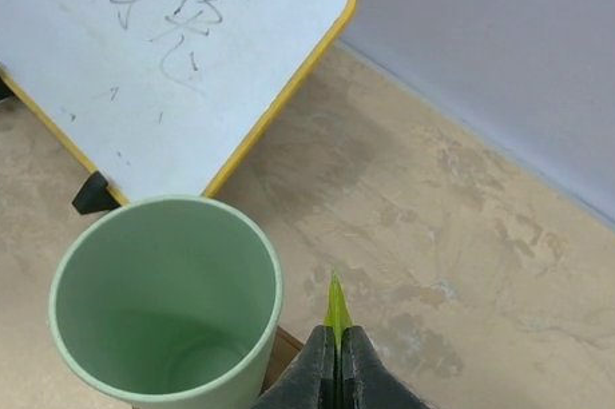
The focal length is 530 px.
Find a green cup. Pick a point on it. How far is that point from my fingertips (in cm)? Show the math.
Where the fingertips would meet: pixel (339, 336), depth ≈ 15.0 cm
Green cup: pixel (166, 297), depth ≈ 27.1 cm
Forward = object depth − fingertip depth = 27.1 − 15.0 = 12.1 cm
Right of the fingertips ≈ -9.0 cm
Down from the fingertips ≈ -0.7 cm
Total distance = √(forward² + right² + down²) = √(12.1² + (-9.0)² + (-0.7)²) = 15.1 cm
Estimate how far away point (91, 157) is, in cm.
37.7
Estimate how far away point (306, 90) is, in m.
0.47
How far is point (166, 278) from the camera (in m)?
0.26
